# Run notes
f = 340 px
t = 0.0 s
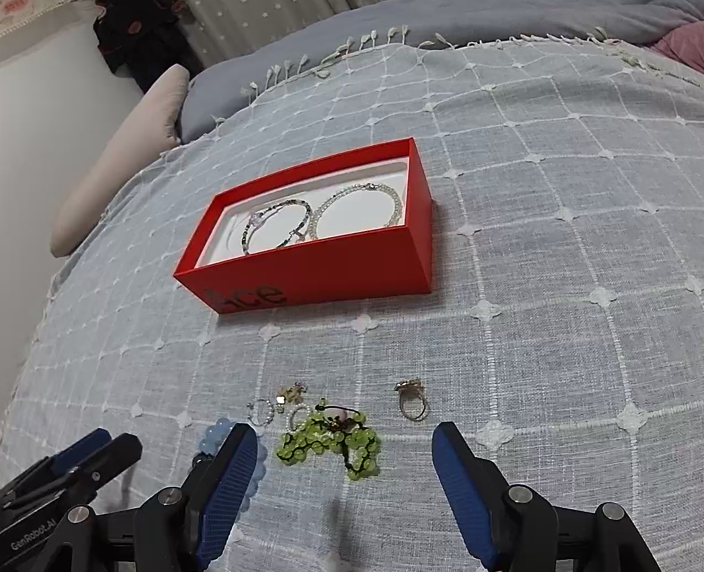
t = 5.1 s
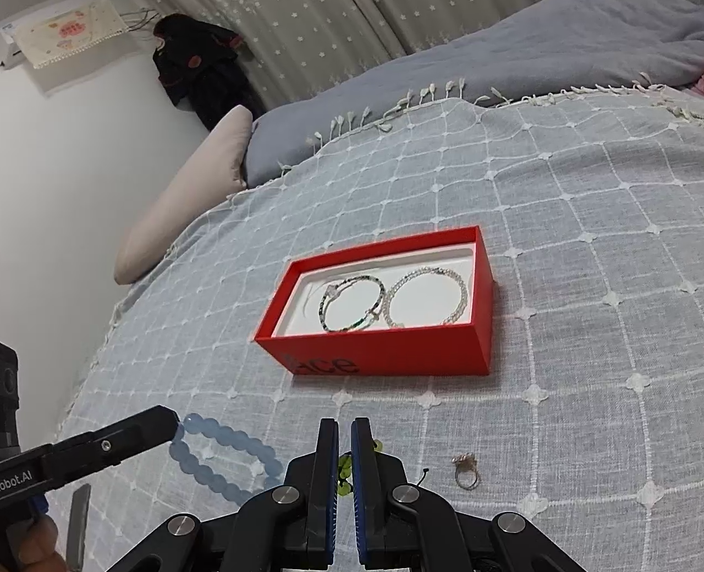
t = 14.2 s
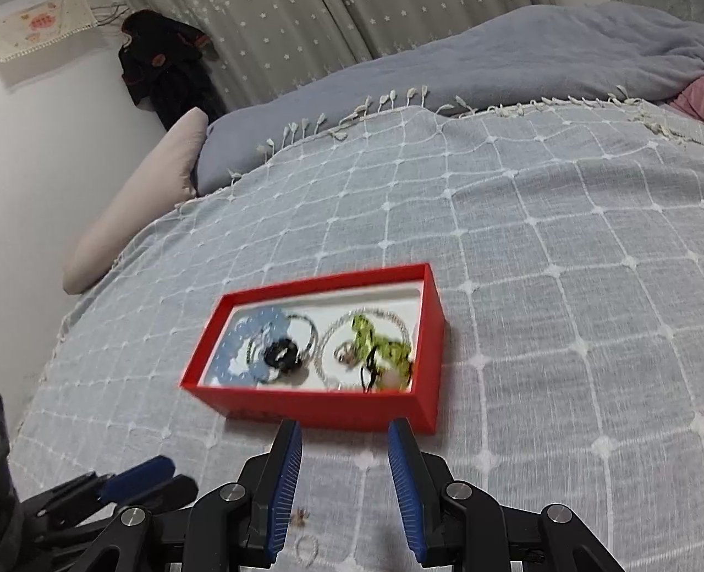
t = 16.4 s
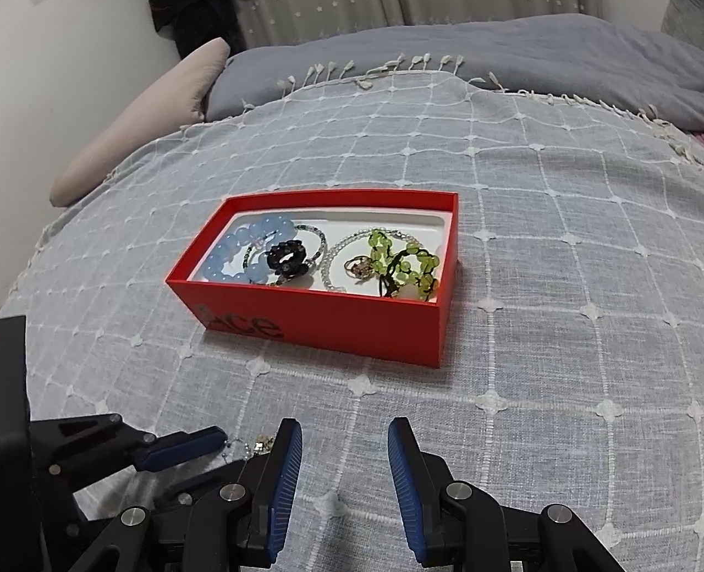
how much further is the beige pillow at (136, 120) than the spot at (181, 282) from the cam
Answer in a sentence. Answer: The front-to-back separation from the spot at (181, 282) back to the beige pillow at (136, 120) is 497 mm.
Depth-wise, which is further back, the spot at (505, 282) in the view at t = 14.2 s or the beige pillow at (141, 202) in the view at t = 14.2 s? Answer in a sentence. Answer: Given the spot at (505, 282) in the view at t = 14.2 s and the beige pillow at (141, 202) in the view at t = 14.2 s, the farther one from the lens is the beige pillow at (141, 202) in the view at t = 14.2 s.
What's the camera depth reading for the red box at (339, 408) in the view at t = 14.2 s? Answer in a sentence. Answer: The distance from the camera to the red box at (339, 408) in the view at t = 14.2 s comes out to 181 mm.
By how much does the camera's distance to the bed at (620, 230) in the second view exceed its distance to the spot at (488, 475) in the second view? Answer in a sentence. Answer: Relative to the spot at (488, 475) in the second view, the bed at (620, 230) in the second view is further back by 67 mm.
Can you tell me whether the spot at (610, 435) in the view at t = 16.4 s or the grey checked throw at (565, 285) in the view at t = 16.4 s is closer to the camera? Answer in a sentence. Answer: In the depth comparison of the spot at (610, 435) in the view at t = 16.4 s and the grey checked throw at (565, 285) in the view at t = 16.4 s, the closer one is the spot at (610, 435) in the view at t = 16.4 s.
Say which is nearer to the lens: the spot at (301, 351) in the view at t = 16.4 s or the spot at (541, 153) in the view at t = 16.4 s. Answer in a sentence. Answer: Looking at the spot at (301, 351) in the view at t = 16.4 s and the spot at (541, 153) in the view at t = 16.4 s, what sits nearer the lens is the spot at (301, 351) in the view at t = 16.4 s.
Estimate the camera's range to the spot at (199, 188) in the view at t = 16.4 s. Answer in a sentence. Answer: The z-distance from the camera to the spot at (199, 188) in the view at t = 16.4 s is 441 mm.
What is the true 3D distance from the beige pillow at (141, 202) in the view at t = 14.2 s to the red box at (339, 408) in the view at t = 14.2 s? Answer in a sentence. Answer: The beige pillow at (141, 202) in the view at t = 14.2 s and the red box at (339, 408) in the view at t = 14.2 s sit about 866 mm from each other.
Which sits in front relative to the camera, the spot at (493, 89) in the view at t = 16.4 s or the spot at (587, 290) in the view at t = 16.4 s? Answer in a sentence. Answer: Of the spot at (493, 89) in the view at t = 16.4 s and the spot at (587, 290) in the view at t = 16.4 s, the camera is closer to the spot at (587, 290) in the view at t = 16.4 s.
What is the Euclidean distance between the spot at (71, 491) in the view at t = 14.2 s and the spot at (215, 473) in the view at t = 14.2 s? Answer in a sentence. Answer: The distance from the spot at (71, 491) in the view at t = 14.2 s to the spot at (215, 473) in the view at t = 14.2 s is 120 mm.
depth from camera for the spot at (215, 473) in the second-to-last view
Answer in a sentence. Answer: The distance from the camera to the spot at (215, 473) in the second-to-last view is 222 mm.
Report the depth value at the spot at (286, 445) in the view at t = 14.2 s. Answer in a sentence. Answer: Seen from the camera, the spot at (286, 445) in the view at t = 14.2 s lies at a depth of 98 mm.
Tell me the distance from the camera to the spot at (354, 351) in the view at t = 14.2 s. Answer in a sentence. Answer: Seen from the camera, the spot at (354, 351) in the view at t = 14.2 s lies at a depth of 208 mm.
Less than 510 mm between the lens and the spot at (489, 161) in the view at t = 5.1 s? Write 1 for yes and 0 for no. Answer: 1
